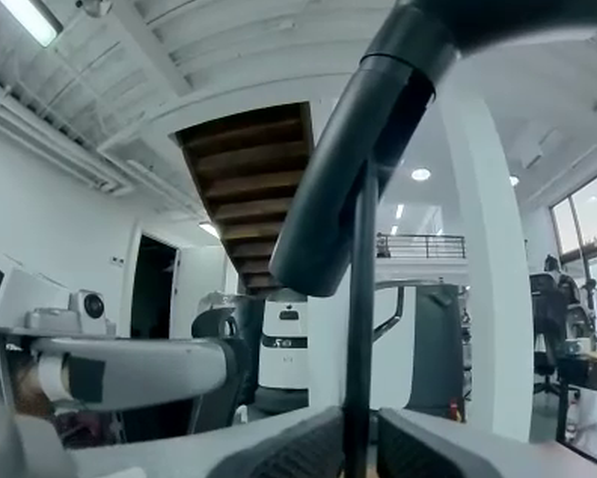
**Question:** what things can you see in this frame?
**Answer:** A black tube and thin rod up close, gripper fingers, a grey robot arm, a wooden staircase, a white column, an open door and some chairs.

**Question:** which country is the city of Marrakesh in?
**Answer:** Morocco

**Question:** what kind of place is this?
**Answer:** An indoor workshop or lab space

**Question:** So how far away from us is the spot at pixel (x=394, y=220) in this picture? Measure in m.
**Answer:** 6.21 metres

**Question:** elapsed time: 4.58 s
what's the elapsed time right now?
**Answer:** The elapsed time is 4.58 s.

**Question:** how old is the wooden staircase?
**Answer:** I can't tell the staircase's age from a photo.

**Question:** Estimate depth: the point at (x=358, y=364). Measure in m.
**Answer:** 0.08 metres

